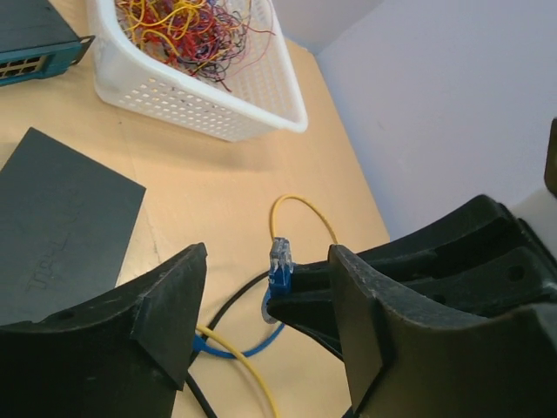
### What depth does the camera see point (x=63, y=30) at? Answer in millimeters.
287 millimeters.

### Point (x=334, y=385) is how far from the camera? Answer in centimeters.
45 centimeters.

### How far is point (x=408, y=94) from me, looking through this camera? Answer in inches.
31 inches.

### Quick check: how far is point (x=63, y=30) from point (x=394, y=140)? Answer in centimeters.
69 centimeters.

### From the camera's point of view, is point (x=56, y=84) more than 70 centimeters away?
No.

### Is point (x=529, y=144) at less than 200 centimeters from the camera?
Yes.

